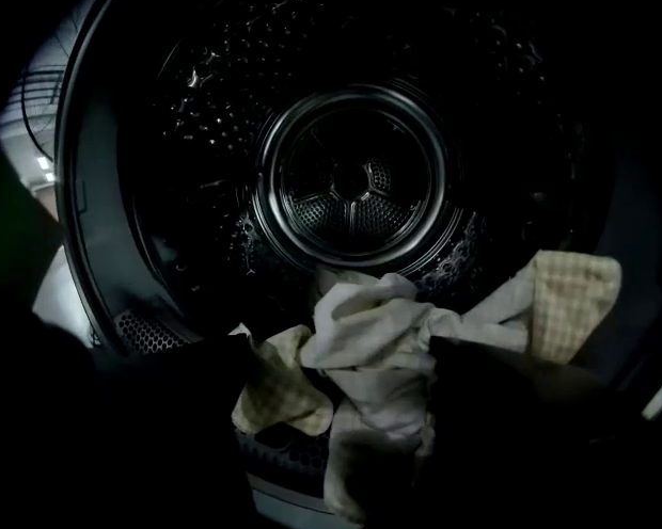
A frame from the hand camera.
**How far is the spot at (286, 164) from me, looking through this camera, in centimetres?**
41.3 centimetres.

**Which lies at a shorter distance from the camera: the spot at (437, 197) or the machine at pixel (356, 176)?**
The spot at (437, 197).

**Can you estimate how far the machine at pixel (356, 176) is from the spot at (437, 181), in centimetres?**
21.5 centimetres.

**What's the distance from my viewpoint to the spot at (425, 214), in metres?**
0.366 metres.

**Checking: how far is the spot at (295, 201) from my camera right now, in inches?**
17.8 inches.

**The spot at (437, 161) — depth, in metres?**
0.306 metres.

